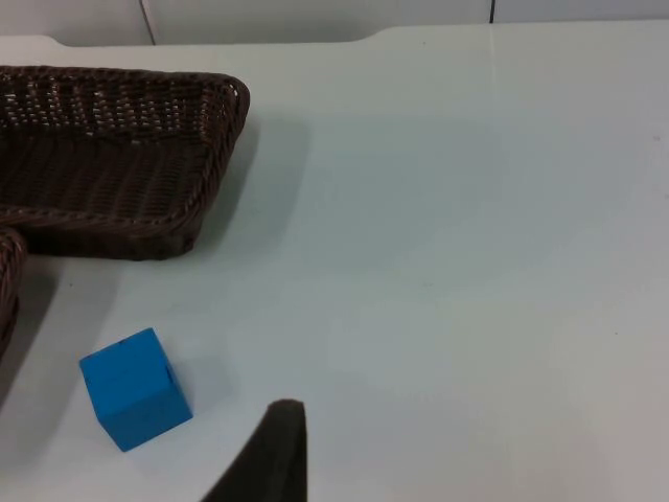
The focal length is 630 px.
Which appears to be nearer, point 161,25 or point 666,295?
point 666,295

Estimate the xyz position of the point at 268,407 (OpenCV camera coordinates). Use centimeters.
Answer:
(-4.4, 9.3, 43.0)

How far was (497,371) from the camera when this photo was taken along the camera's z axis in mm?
434

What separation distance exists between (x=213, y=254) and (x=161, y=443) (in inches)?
6.44

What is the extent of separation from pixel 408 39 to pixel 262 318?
0.390 metres

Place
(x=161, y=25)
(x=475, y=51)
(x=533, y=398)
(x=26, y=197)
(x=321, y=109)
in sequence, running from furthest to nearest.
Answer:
(x=161, y=25)
(x=475, y=51)
(x=321, y=109)
(x=26, y=197)
(x=533, y=398)

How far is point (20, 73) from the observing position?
59.5 cm

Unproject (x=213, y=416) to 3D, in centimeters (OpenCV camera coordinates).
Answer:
(-8.0, 9.9, 43.0)

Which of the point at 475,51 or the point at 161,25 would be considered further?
the point at 161,25

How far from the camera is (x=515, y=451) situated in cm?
39.8

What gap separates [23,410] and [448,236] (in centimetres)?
33.9

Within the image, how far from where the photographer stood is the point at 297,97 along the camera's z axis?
0.650 meters

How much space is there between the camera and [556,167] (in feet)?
1.823

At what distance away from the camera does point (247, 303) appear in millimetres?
487

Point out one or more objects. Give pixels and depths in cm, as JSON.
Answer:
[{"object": "blue cube", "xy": [134, 388], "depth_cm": 39.1}]

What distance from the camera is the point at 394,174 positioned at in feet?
1.859

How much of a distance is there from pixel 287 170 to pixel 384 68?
178mm

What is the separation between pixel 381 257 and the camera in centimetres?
50.6
